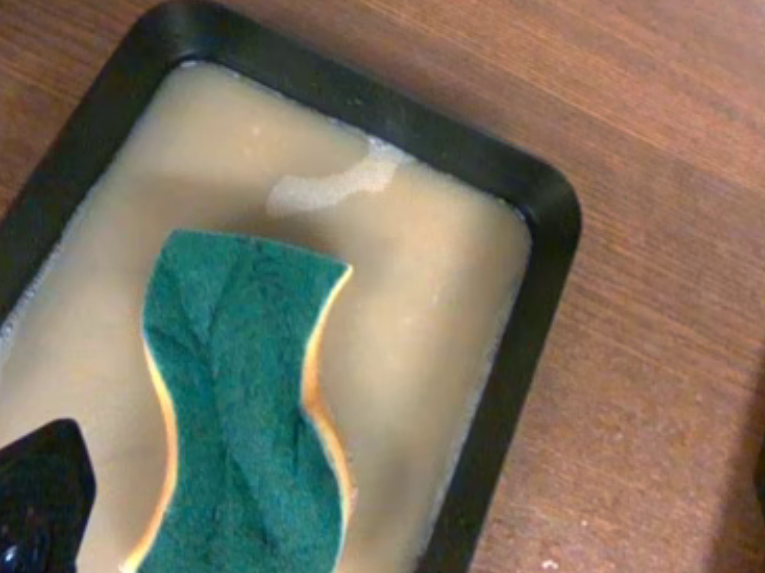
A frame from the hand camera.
How do I reposition the tool tip sideways and up or down so it's aimed at the green waisted sponge seen at x=249, y=524?
Answer:
The offset is 5.7 centimetres to the left and 11.3 centimetres down.
how should the end effector move to reach the small tray seen at x=188, y=32, relative to itself
Answer:
It needs 9.8 centimetres to the left, 1.7 centimetres up and 21.2 centimetres forward.
Robot self-check: advance 3.8 centimetres in gripper direction; still short of the green waisted sponge seen at x=249, y=524? (Y/N)
Answer:
Y
